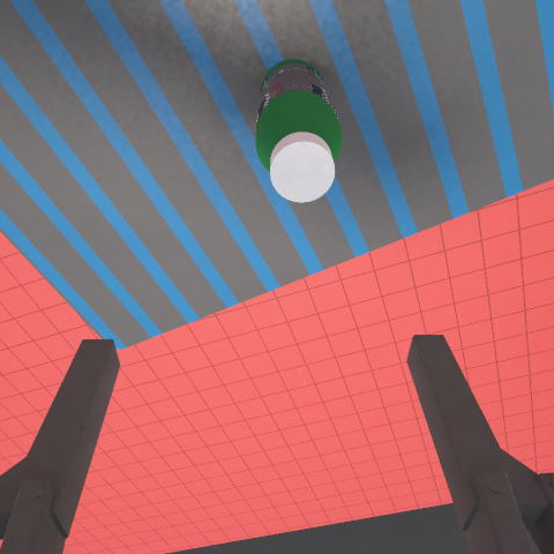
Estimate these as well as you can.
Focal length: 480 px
Operator: how far from the bottle are the gripper tips right now
Robot: About 0.121 m.
Operator: Which way, and how far, should the hand shift sideways to be centered on the point at (337, 296)?
Robot: Right by 0.068 m.
Operator: State the lateral offset of the point at (503, 139) with respect to the gripper tips.
Robot: Right by 0.177 m.
Operator: How far is the point at (503, 139) beyond where the jaws currently end, along the gripper axis?
Robot: About 0.228 m.
Operator: After going 0.1 m forward, am I still short of the point at (337, 296)? (yes/no)
Robot: Yes.
